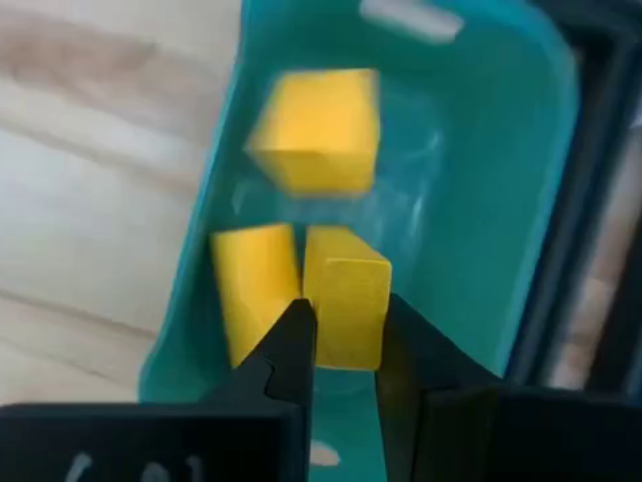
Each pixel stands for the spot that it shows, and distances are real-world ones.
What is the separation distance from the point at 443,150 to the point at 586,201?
7.2 centimetres

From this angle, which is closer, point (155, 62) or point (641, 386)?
point (155, 62)

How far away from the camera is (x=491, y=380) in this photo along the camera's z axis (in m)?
0.067

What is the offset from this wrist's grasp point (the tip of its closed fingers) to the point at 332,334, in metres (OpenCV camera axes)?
(0.000, 0.000, -0.018)

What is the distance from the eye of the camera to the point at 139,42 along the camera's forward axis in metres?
0.167

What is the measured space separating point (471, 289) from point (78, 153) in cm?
15.8

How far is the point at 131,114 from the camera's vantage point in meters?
0.167

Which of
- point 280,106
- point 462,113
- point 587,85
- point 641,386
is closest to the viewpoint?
point 280,106

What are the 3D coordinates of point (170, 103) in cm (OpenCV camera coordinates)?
(-6.1, -5.5, 17.1)

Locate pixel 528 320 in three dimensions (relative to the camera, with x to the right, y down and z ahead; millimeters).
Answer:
(93, 36, 201)

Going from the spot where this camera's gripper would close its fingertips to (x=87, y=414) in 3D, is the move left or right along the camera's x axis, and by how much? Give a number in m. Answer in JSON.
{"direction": "left", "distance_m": 0.021}

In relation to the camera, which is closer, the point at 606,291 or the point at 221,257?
the point at 221,257

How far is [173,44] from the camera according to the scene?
0.557 feet

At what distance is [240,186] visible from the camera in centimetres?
17.7

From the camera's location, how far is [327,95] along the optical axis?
14.7 cm

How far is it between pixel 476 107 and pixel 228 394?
14.7 centimetres

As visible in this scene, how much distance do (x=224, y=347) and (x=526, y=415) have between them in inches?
6.03

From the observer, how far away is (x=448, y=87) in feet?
0.563

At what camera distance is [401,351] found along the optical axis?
0.077 meters

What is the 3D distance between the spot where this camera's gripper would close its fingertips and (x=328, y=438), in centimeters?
9.3

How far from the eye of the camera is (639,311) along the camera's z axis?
0.710 ft

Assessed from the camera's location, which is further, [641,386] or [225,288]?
[641,386]

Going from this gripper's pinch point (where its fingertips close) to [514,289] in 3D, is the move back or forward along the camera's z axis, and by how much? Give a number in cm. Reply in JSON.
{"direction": "forward", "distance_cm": 3.5}

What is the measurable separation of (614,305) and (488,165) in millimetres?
118

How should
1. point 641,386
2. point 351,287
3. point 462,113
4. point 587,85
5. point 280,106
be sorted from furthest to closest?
point 641,386, point 587,85, point 462,113, point 280,106, point 351,287

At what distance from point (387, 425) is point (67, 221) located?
14.7 centimetres

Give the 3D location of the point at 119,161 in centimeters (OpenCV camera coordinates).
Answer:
(-8.1, -3.2, 16.7)
